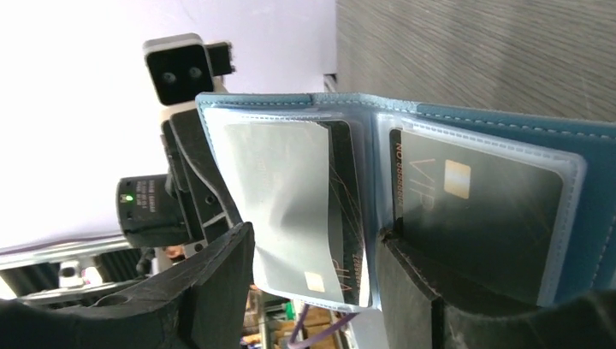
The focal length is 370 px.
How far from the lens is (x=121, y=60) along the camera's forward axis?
586 millimetres

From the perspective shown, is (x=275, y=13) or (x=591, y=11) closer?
(x=591, y=11)

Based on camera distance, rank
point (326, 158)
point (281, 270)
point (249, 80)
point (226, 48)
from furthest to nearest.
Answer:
point (249, 80), point (226, 48), point (281, 270), point (326, 158)

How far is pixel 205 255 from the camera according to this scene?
10.8cm

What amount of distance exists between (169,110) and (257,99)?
146mm

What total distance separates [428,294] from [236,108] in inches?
4.06

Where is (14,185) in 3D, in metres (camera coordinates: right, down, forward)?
(-0.530, 0.020, 0.681)

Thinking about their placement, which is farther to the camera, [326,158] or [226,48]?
[226,48]

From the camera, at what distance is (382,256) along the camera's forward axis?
4.88 inches

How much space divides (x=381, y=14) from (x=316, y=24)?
270 mm

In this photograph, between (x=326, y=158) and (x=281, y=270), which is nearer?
(x=326, y=158)

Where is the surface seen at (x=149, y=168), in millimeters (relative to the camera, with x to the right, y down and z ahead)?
(-296, -12, 701)

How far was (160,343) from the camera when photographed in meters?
0.062

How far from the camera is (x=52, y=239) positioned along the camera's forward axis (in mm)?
766

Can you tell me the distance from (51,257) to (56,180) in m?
0.199

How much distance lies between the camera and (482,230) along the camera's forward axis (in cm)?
10.7

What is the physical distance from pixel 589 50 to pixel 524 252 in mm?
92

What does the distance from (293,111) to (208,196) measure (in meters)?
0.122

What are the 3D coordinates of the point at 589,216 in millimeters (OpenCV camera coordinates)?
(68, 10, 86)

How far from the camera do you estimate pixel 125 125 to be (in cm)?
64.6

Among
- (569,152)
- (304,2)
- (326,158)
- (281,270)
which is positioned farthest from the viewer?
(304,2)

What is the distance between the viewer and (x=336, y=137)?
13.3 centimetres

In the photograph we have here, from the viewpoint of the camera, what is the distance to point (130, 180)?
32.1 centimetres
